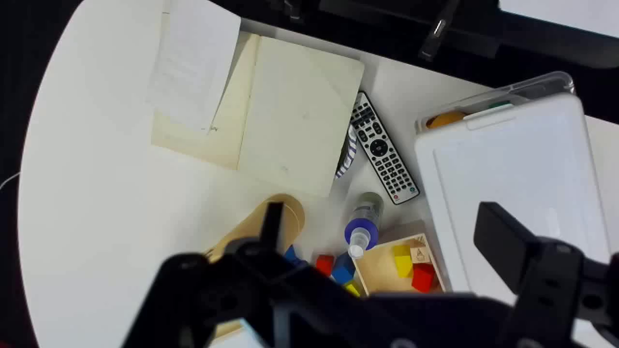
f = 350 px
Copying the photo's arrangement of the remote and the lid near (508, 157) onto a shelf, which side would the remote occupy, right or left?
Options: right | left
left
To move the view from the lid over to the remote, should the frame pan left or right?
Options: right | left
left
